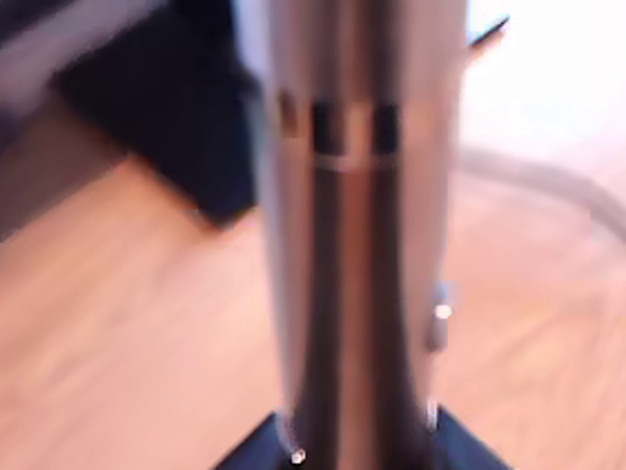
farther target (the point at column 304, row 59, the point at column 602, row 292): the point at column 602, row 292
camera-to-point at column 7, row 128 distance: 21.7 inches
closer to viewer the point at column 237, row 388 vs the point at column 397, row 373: the point at column 397, row 373
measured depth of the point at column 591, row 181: 15.8 inches
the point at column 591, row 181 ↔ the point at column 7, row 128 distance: 12.5 inches
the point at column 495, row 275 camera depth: 15.1 inches
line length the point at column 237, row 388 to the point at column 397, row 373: 11.5 inches
